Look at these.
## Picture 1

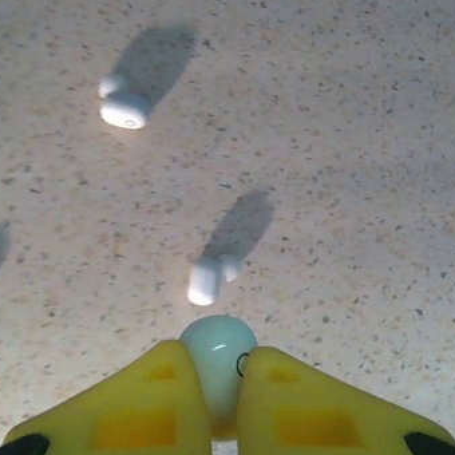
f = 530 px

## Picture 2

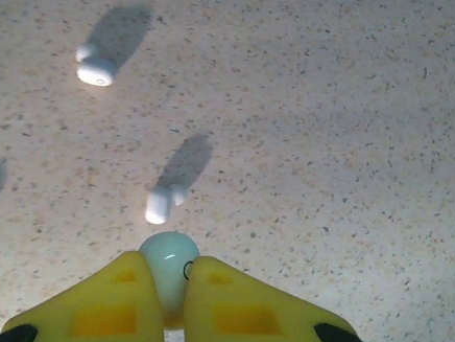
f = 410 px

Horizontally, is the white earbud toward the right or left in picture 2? Left
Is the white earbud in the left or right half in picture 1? Left
